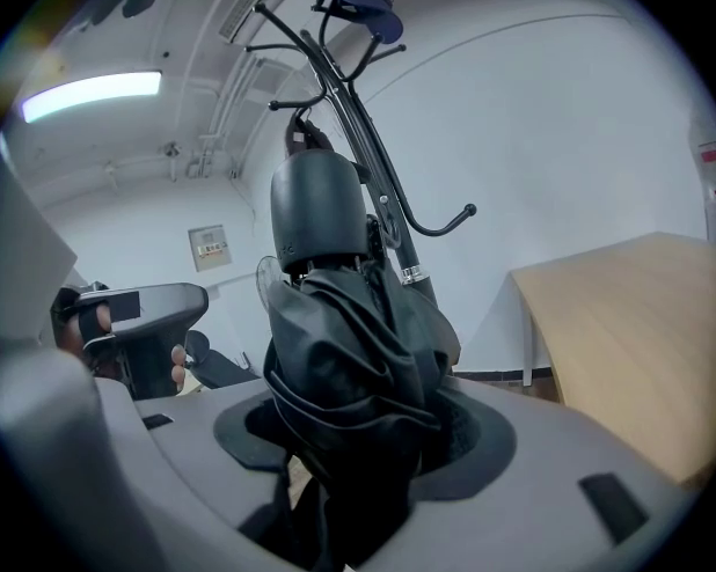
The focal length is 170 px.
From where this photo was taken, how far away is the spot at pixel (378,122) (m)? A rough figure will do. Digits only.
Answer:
0.93
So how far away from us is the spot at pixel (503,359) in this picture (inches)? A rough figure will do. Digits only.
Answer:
36
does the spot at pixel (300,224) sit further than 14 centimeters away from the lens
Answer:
nope
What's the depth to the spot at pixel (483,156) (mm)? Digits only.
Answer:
678
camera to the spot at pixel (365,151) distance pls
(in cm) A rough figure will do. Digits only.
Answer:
25
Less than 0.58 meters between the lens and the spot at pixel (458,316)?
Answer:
nope
